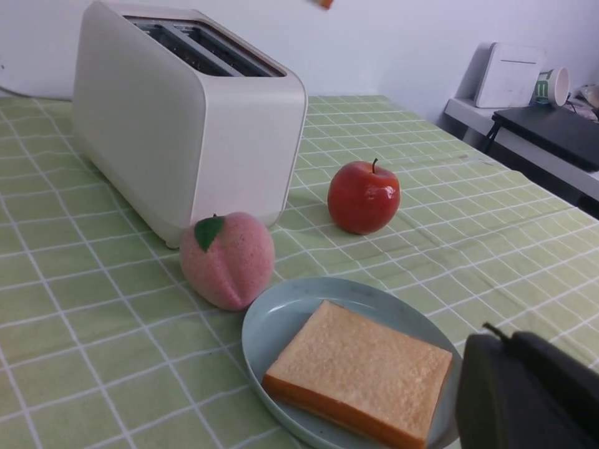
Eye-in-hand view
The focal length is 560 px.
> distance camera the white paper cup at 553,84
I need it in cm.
137.2 centimeters.
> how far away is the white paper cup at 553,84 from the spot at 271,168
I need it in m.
1.098 meters.
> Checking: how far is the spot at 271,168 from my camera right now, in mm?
518 millimeters.
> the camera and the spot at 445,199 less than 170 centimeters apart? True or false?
True.
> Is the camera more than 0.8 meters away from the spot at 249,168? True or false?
False.
